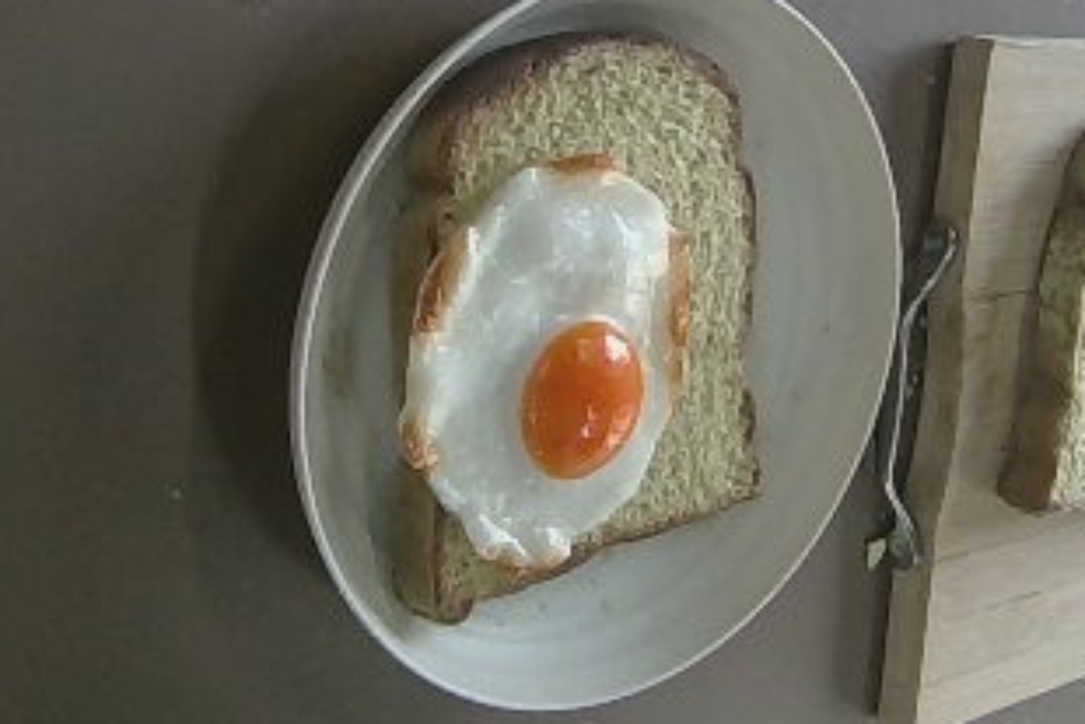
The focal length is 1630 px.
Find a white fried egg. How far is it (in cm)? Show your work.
Location: (551, 302)
Edge pixels: (521, 566), (572, 160)
Size in pixels = √((572 − 521)² + (566 − 160)²) = 409 px
Physical size ≈ 10.3 cm
Distance from the camera = focal length × physical size ÷ size in pixels = 1630 × 10.3 ÷ 409 = 41.0 cm
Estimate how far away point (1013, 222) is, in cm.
53.9
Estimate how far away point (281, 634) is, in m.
0.399
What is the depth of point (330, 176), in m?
0.387
